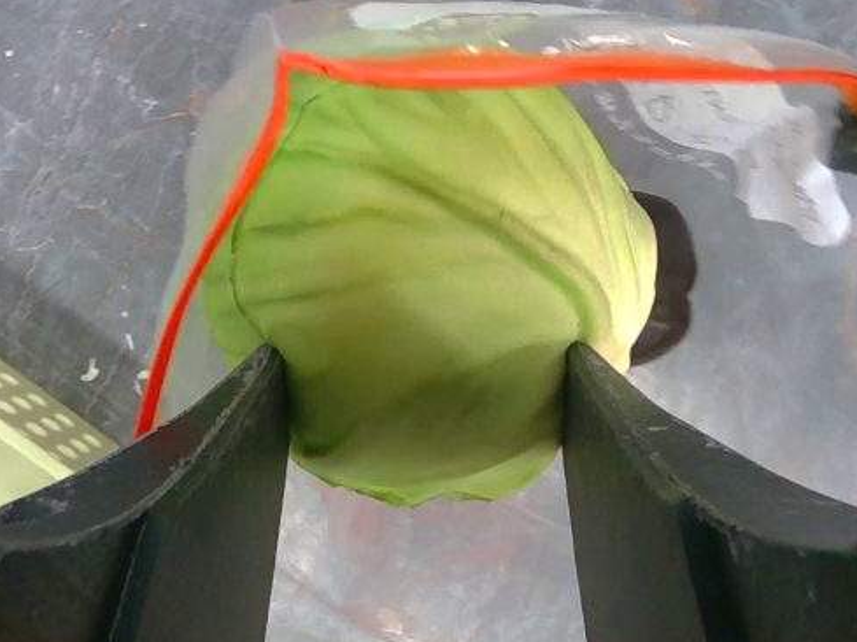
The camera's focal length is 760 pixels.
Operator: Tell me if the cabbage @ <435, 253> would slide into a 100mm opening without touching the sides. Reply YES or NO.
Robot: YES
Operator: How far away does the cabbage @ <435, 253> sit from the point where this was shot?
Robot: approximately 12.6cm
